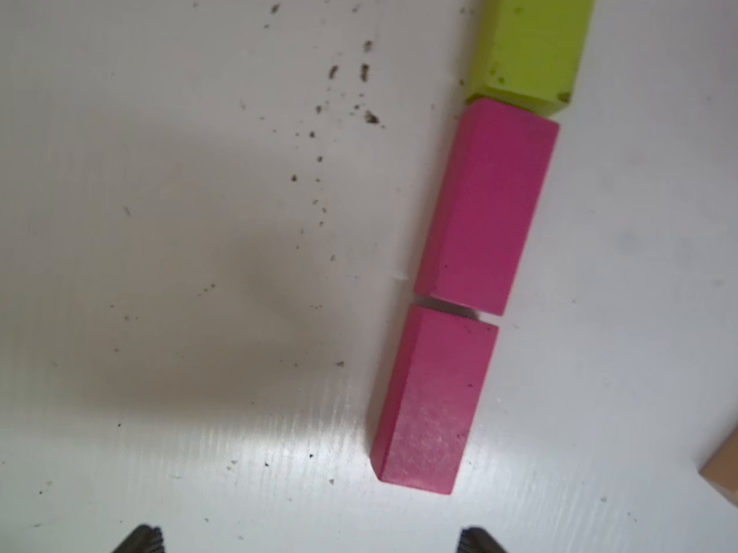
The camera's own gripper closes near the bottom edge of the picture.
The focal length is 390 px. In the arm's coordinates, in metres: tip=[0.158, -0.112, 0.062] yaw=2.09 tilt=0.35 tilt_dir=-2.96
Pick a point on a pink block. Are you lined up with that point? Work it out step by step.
Pink block: pixel (444, 353)
Where the gripper would land: (296, 445)
Offset right in the picture ≈ 0.050 m
Offset up in the picture ≈ 0.035 m
Picture right, in the arm's axes = (cos(yaw), sin(yaw)) = (cos(2.09), sin(2.09)) = (-0.496, 0.868)
Picture up, in the arm's axes = (-sin(yaw), cos(yaw)) = (-0.868, -0.496)
Move = offset right × picture right + offset up × picture up = 0.050 × (-0.496, 0.868) + 0.035 × (-0.868, -0.496) = (-0.055, 0.026) m
Goal = tip + move = (0.158, -0.112) + (-0.055, 0.026) = (0.103, -0.086) m
Length of the move = √((-0.055)² + 0.026²) = 0.061 m
Lined up (within 0.02 m)? 0.061 ≥ 0.02, so no
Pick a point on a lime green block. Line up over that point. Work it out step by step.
Lime green block: pixel (538, 7)
Where the gripper would land: (296, 445)
Offset right in the picture ≈ 0.073 m
Offset up in the picture ≈ 0.134 m
Picture right, in the arm's axes = (cos(yaw), sin(yaw)) = (cos(2.09), sin(2.09)) = (-0.496, 0.868)
Picture up, in the arm's axes = (-sin(yaw), cos(yaw)) = (-0.868, -0.496)
Move = offset right × picture right + offset up × picture up = 0.073 × (-0.496, 0.868) + 0.134 × (-0.868, -0.496) = (-0.153, -0.003) m
Goal = tip + move = (0.158, -0.112) + (-0.153, -0.003) = (0.005, -0.115) m
Length of the move = √((-0.153)² + (-0.003)²) = 0.153 m
Lined up to begin with (within 0.02 m)? 0.153 ≥ 0.02, so no
